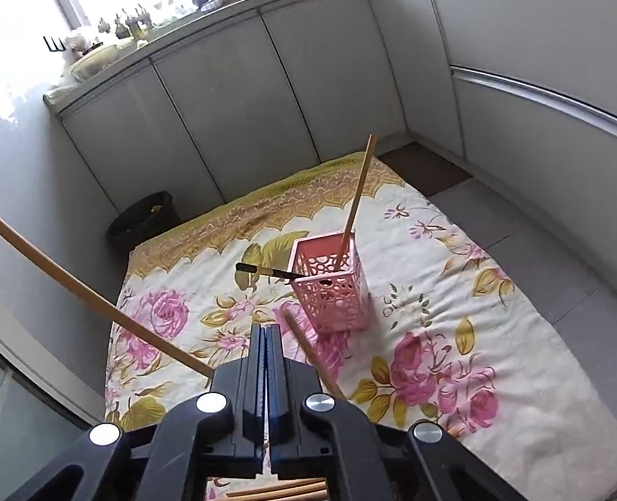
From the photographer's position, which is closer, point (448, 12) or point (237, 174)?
point (448, 12)

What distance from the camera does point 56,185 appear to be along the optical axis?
817mm

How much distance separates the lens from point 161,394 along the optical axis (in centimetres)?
41.0

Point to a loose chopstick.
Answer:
[307,348]

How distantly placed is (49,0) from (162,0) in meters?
0.62

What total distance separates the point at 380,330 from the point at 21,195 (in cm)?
88.0

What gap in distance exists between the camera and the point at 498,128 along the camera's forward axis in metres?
0.78

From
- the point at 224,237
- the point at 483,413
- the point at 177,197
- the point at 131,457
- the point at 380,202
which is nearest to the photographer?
the point at 131,457

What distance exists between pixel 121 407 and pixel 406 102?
132.3cm

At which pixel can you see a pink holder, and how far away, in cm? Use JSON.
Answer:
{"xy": [330, 285], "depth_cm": 36.7}

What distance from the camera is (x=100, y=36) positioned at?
121.3cm

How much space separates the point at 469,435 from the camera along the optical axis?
26.3 cm

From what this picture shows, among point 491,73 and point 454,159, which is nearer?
point 491,73

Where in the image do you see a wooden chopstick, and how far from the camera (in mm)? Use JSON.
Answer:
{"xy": [357, 195], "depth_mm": 378}

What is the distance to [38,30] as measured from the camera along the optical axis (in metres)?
0.86

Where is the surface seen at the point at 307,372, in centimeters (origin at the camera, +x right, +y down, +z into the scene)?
(0.0, 3.6, 9.8)

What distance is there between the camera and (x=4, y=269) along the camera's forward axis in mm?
509

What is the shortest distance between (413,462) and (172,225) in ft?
3.52

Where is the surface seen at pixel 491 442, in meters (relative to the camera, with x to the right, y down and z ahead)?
(0.177, 0.175, 0.249)

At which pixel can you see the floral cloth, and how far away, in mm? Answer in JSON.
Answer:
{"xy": [438, 329], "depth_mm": 369}

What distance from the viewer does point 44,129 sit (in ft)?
2.69
